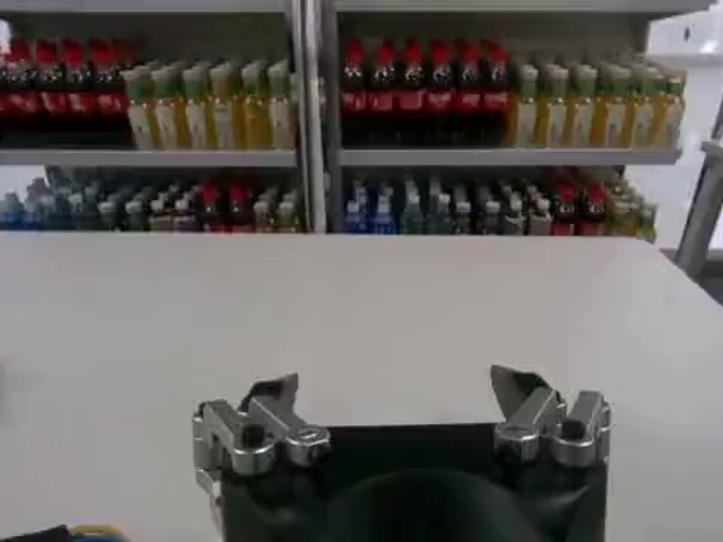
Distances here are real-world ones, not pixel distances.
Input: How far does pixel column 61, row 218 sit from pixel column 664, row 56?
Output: 183 cm.
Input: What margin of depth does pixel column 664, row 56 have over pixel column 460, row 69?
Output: 24 cm.
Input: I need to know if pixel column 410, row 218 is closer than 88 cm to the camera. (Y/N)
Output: N.
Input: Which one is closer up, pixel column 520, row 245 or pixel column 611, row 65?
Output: Pixel column 520, row 245.
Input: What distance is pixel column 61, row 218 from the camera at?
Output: 138 cm.
